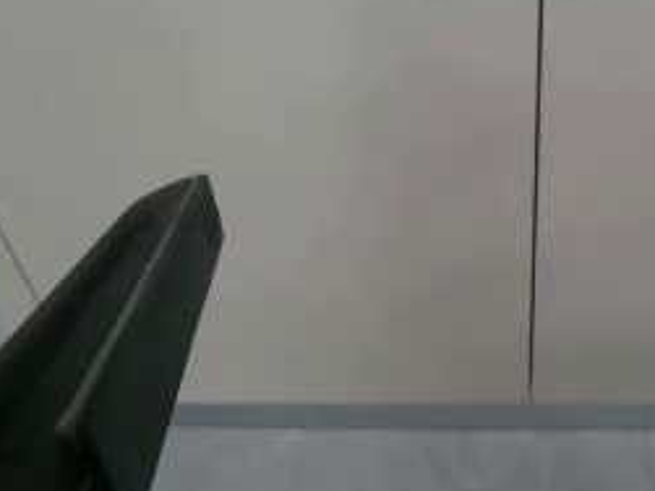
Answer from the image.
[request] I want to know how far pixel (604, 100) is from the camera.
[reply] 0.511 meters.
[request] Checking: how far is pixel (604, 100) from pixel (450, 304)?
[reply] 0.214 meters.
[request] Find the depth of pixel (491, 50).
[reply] 0.500 meters.
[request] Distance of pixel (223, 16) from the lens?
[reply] 0.512 meters.
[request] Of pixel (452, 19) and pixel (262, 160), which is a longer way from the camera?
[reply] Pixel (262, 160).
